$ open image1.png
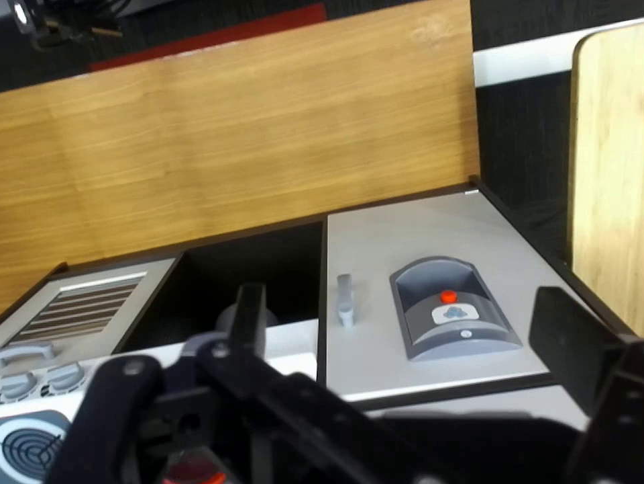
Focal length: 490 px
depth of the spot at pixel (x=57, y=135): 94.8cm
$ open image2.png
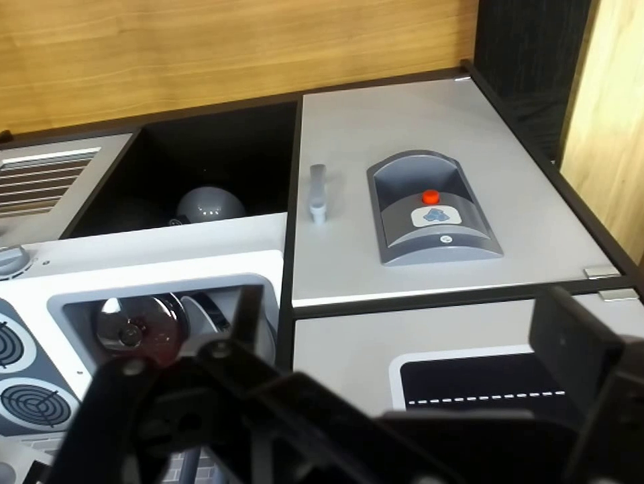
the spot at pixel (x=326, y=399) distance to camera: 9.2cm
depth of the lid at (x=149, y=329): 56.8cm
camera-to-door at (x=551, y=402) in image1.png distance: 40.8cm
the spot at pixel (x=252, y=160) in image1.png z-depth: 97.0cm
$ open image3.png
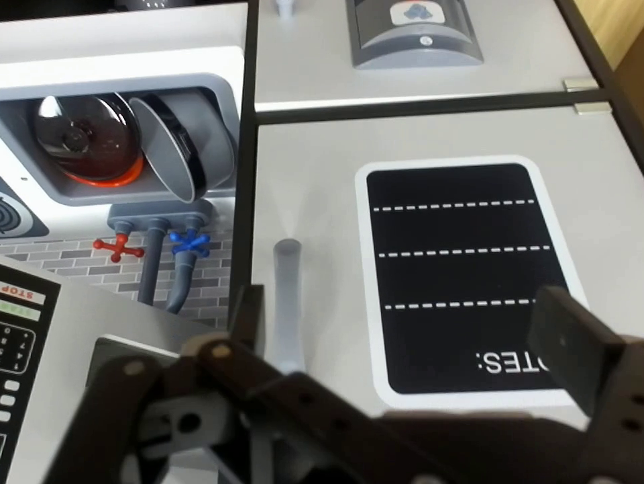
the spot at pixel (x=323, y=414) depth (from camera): 8.7cm
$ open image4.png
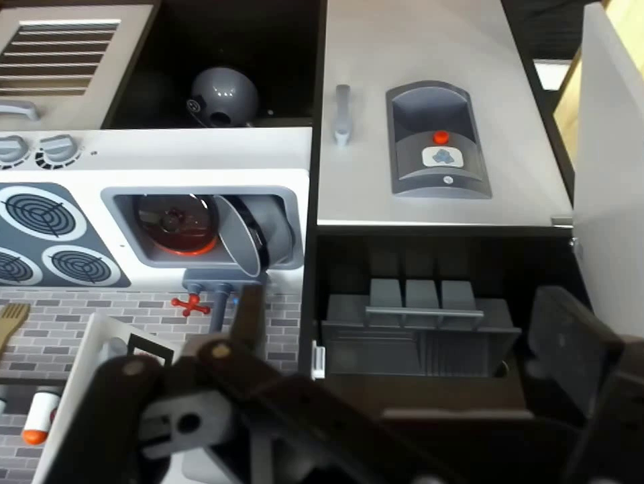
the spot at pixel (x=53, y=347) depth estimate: 76.9cm
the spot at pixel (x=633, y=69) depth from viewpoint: 26.5cm
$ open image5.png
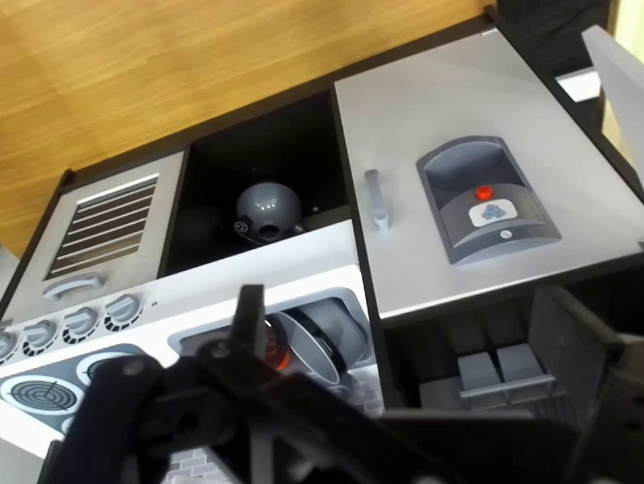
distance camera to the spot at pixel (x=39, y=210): 109.1cm
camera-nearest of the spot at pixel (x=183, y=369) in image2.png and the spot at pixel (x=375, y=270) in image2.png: the spot at pixel (x=183, y=369) in image2.png
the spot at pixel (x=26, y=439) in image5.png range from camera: 78.4cm
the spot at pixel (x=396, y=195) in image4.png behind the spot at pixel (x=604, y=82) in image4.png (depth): 26.1cm
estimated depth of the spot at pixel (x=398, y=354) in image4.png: 67.2cm
